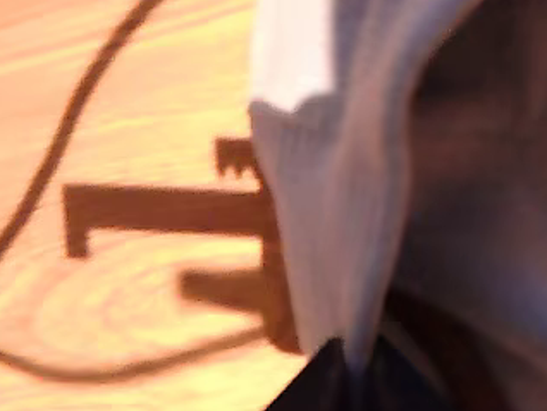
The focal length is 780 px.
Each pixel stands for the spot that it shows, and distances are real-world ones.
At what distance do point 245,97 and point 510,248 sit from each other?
0.231ft

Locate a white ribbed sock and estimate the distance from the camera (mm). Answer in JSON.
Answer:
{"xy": [525, 116], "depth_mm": 163}

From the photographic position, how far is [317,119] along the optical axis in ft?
0.56

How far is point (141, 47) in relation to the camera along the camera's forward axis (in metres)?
0.19

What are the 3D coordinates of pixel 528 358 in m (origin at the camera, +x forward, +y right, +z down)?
(0.168, 0.056, 0.034)

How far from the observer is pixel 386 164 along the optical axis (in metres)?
0.14

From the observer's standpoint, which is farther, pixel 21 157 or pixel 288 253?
pixel 21 157

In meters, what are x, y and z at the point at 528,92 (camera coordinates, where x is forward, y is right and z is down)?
(0.162, 0.054, -0.024)

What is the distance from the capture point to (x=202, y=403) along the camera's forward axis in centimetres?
20.2

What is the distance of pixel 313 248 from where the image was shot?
0.544 feet

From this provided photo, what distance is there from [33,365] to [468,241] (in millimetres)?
121

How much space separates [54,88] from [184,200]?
4.3cm

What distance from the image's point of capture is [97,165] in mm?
199

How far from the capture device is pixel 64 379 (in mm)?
212

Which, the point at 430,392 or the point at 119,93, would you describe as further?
the point at 119,93

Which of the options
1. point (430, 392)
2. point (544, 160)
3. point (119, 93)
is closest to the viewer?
point (430, 392)

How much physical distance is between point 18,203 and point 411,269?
0.10m

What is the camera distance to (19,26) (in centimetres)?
19.8
